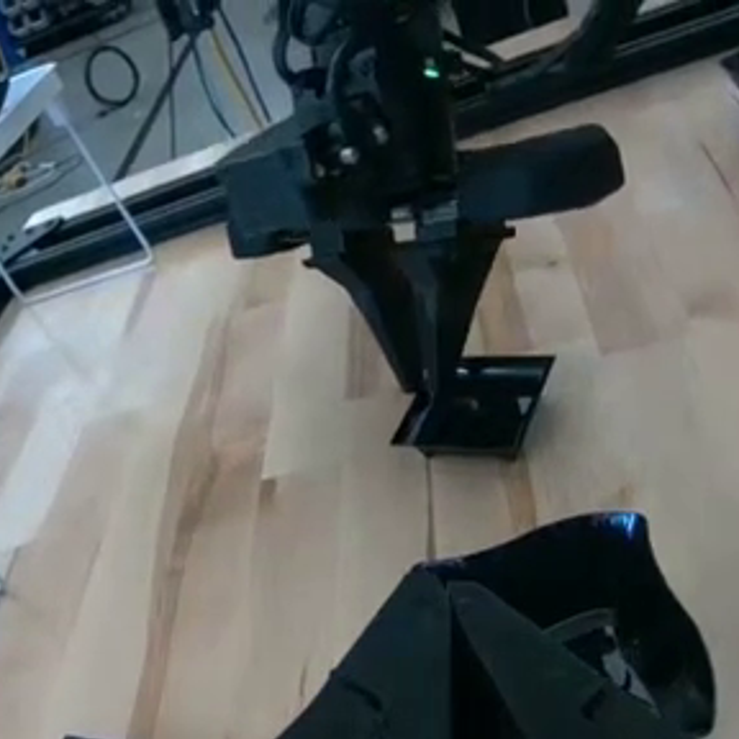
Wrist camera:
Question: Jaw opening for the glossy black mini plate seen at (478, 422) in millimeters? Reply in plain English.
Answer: Around 62 mm, I'd say.

